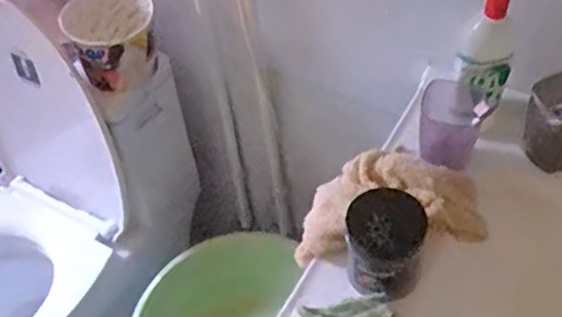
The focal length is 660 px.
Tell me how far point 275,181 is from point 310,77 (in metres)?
0.25

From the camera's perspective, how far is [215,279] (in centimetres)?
125.8

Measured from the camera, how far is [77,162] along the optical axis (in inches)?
54.70

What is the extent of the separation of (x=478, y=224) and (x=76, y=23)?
762 millimetres

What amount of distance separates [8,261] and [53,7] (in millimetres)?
544

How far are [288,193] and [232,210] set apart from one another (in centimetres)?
12.7

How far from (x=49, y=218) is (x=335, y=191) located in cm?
78.5

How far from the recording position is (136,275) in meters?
1.23

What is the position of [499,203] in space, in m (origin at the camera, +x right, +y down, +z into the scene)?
(0.264, 0.055, 0.789)

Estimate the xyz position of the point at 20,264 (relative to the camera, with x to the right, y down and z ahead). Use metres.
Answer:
(-0.532, 0.216, 1.350)

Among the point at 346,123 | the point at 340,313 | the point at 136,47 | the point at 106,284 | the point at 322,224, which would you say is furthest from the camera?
the point at 346,123

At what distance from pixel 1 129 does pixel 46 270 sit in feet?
0.99

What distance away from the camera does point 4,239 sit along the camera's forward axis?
4.367 ft

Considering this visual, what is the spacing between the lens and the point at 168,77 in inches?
45.71

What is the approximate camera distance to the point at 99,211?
1.45 m

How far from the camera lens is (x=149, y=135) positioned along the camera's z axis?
1.18 meters

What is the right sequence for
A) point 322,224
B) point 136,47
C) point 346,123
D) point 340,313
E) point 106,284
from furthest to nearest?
1. point 346,123
2. point 106,284
3. point 136,47
4. point 322,224
5. point 340,313

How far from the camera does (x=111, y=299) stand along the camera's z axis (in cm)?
121.8

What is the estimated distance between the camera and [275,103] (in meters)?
1.30

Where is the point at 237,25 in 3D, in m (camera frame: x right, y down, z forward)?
(-0.078, -0.234, 1.158)

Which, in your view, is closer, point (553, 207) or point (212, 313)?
point (553, 207)

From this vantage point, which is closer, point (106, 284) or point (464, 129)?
point (464, 129)

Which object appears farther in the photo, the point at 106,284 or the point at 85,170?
the point at 85,170
